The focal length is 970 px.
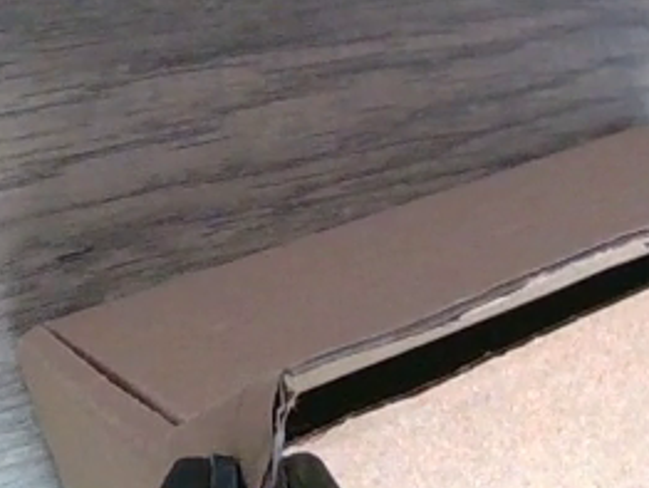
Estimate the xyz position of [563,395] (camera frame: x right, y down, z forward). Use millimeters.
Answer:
(33, 21, 140)

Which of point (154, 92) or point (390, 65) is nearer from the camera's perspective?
point (154, 92)

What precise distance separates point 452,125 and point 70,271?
10.4 cm

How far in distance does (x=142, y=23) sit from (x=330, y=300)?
0.274 ft

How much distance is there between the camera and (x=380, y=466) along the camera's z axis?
0.126 m

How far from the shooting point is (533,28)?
0.859 ft

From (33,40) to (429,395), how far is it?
121 millimetres

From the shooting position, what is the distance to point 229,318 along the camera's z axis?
0.571 feet

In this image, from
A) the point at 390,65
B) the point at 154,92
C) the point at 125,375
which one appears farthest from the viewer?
the point at 390,65

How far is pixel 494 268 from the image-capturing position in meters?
0.164

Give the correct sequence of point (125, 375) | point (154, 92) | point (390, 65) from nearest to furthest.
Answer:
point (125, 375), point (154, 92), point (390, 65)

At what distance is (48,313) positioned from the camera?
0.205 metres

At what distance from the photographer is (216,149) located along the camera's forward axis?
8.72 inches

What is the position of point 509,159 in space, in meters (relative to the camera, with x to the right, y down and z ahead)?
(0.048, -0.023, 0.260)

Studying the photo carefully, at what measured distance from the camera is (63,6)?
20.3 cm

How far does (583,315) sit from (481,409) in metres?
0.023

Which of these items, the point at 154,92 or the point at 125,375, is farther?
the point at 154,92

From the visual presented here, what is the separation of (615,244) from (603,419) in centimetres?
2.7

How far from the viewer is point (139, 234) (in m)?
0.214

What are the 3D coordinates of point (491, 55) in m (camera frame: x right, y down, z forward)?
(0.043, -0.050, 0.256)

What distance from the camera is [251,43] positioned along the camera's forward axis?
22.4cm

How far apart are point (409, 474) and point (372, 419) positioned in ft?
0.034
